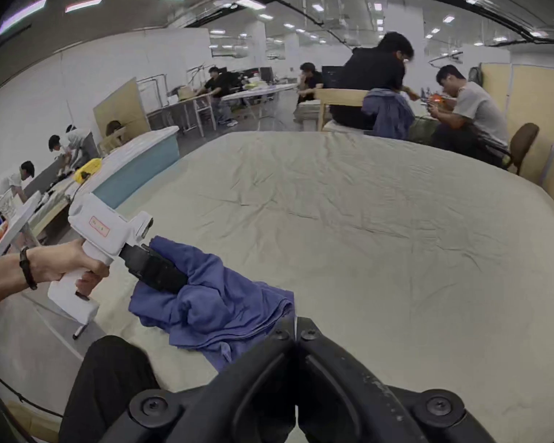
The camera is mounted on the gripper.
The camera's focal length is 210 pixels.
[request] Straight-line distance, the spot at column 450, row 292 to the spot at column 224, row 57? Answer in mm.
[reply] 7487mm.
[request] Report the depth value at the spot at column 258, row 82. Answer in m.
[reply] 1.501m.
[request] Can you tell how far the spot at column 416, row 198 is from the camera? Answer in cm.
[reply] 48.0cm.
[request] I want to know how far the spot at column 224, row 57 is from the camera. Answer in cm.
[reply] 509.7cm.
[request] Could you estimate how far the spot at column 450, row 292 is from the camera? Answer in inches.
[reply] 10.3in.
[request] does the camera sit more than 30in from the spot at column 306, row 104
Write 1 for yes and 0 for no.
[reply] 1
